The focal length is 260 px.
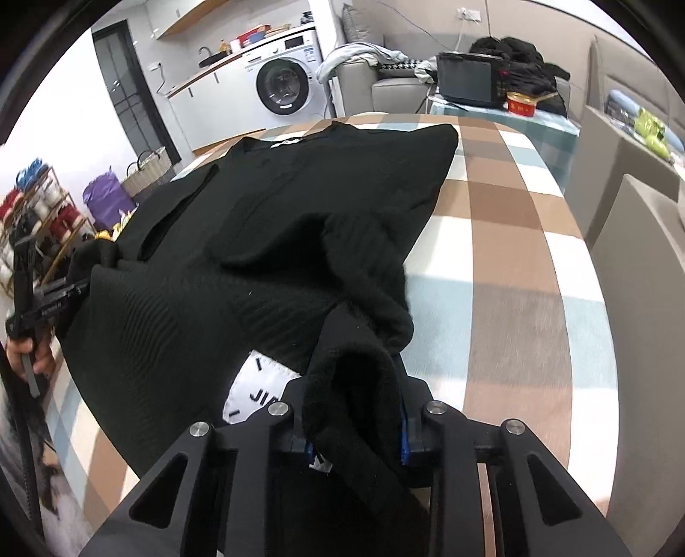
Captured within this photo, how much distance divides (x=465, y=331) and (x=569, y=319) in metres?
0.080

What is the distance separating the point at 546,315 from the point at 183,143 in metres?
3.511

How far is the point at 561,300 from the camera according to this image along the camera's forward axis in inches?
5.60

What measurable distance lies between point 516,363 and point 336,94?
2.067 metres

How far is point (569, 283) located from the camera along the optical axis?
14.7 centimetres

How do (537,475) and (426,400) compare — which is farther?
(426,400)

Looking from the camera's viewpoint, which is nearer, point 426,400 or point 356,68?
point 426,400

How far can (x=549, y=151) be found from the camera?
2.250ft

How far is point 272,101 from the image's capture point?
5.545ft

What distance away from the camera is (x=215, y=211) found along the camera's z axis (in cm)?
26.0

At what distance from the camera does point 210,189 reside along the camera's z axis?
308mm

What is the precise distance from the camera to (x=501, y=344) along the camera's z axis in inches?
5.38

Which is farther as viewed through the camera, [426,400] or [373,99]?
[373,99]

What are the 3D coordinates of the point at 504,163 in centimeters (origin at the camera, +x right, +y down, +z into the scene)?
(18.9, -16.2, 25.8)

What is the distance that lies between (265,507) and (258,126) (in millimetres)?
2773

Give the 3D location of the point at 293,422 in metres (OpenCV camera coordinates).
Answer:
(-0.019, 0.040, 0.075)

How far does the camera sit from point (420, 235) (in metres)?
0.202
